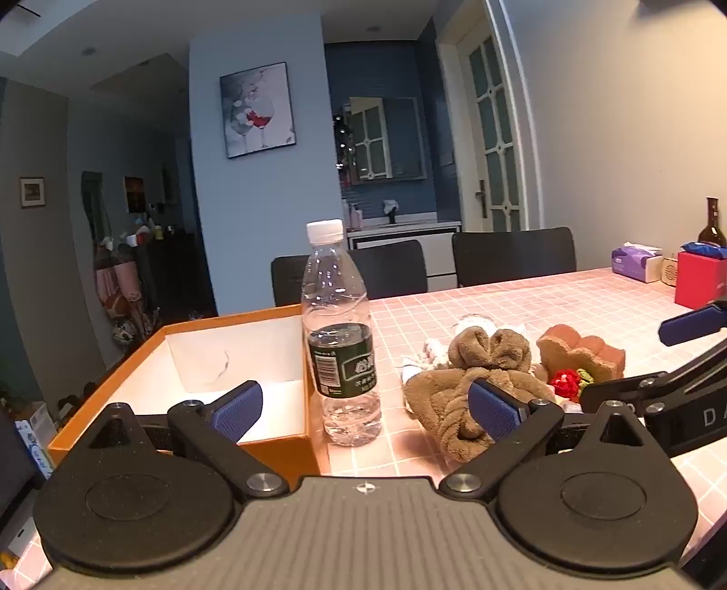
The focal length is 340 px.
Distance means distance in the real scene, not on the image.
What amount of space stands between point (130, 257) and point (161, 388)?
273.1cm

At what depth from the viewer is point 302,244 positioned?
2033mm

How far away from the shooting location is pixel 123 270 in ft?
7.54

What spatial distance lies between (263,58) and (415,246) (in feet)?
5.77

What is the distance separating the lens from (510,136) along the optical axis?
1.54 metres

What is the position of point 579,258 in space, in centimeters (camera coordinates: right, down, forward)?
(81.8, -16.8, 112.7)

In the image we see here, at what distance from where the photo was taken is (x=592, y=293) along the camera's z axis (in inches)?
26.97

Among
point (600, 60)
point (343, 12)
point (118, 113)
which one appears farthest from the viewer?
point (118, 113)

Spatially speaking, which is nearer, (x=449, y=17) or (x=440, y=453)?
(x=440, y=453)

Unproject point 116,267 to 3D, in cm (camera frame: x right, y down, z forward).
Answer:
(-212.7, -29.6, 228.2)

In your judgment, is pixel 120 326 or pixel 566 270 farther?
pixel 120 326

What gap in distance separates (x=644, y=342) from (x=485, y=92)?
1.81m

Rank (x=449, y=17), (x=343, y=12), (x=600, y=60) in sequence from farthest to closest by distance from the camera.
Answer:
1. (x=343, y=12)
2. (x=449, y=17)
3. (x=600, y=60)

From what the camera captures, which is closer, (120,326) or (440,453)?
(440,453)

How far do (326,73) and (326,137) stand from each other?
44.4 cm

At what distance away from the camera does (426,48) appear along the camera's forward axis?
2.00 m

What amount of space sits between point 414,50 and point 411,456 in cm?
295.9

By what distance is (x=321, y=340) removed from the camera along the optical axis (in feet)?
0.98

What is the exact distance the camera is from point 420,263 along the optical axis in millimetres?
898

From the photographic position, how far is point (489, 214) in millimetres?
1982

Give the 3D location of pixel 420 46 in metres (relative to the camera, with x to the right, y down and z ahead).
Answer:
(0.410, -2.016, 2.099)

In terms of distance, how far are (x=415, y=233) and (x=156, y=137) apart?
3282 mm

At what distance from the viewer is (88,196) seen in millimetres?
1943
